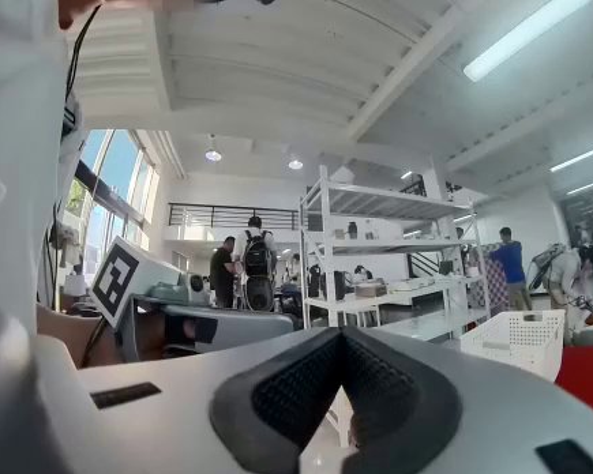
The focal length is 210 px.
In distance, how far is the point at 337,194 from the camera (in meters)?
1.680

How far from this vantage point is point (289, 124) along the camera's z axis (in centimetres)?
216.0

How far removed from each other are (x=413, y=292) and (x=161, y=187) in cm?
816.6

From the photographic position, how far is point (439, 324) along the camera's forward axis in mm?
1665

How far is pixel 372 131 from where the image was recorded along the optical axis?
2378 mm

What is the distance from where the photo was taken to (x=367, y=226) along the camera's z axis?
85.24 inches

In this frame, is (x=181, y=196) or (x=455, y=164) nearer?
(x=455, y=164)

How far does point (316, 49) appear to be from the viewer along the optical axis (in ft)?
4.459

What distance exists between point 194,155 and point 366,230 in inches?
275.18

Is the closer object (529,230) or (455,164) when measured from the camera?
(455,164)

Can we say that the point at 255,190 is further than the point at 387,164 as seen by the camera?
Yes

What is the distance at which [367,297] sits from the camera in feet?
4.802

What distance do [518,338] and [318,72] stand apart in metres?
2.375

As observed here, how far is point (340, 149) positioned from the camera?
94.50 inches

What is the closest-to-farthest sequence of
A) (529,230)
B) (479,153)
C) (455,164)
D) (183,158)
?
(479,153) < (455,164) < (529,230) < (183,158)

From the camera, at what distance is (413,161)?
262.2cm

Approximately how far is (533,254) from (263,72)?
679.3cm

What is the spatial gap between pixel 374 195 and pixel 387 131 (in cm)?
132.4

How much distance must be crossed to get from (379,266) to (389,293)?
149.00 inches

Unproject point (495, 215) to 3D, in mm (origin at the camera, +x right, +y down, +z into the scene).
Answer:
(5604, -551, 4109)

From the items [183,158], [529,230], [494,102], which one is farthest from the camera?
[183,158]

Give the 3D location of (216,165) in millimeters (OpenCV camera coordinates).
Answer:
(-3077, -2615, 7464)

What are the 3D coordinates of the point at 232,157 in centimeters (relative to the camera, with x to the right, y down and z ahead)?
(-229.6, -272.0, 692.4)
